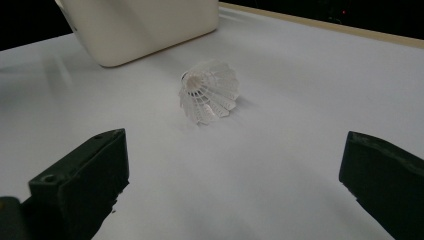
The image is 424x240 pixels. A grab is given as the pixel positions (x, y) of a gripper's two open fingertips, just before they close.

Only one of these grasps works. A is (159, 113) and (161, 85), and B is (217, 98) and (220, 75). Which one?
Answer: B

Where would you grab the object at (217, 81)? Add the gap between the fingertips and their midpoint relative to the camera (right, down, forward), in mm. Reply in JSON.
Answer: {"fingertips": [[174, 95], [244, 84]], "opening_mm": 79, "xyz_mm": [-2, -34, 243]}

